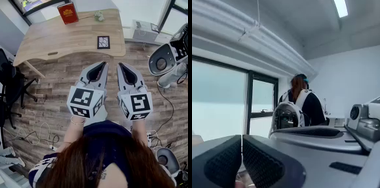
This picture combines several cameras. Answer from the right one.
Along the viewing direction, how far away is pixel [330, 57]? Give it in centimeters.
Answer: 303.5 cm.
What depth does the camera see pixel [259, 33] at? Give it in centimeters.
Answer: 105.5 cm.
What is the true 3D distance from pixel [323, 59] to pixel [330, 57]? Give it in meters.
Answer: 0.203 m.
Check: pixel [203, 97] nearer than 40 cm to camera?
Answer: Nope.
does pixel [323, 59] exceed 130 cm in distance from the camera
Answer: Yep.
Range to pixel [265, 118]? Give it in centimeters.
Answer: 224.0 cm.
